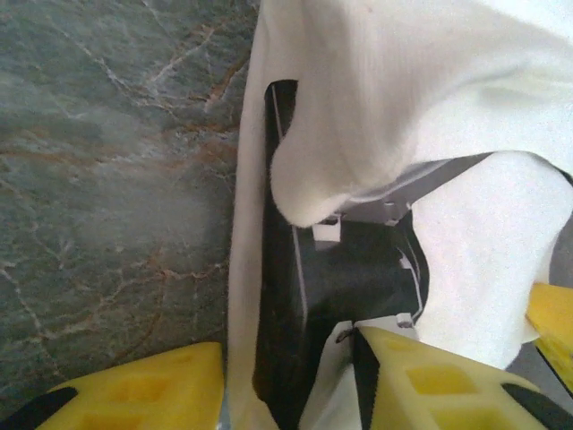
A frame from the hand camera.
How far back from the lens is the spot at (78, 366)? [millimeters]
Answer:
75 mm
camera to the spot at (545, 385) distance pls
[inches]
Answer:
10.0 in
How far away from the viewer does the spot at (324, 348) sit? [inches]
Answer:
3.3 in
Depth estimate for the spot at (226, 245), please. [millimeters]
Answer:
93 mm
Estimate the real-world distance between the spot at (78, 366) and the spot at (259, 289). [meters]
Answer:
0.043 m
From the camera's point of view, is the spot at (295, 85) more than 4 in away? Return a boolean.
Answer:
false
